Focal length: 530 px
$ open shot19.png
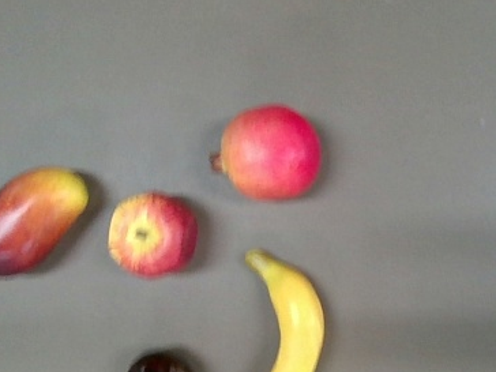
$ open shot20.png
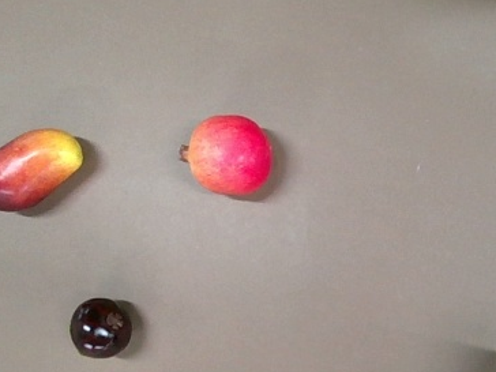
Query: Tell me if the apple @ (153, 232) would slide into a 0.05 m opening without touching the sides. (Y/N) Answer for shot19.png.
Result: N
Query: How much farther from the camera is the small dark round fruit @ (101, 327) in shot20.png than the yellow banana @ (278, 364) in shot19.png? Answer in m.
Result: 0.074 m
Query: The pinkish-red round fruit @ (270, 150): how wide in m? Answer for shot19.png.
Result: approx. 0.078 m
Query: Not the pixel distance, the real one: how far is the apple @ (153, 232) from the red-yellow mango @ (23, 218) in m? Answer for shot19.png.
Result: approx. 0.112 m
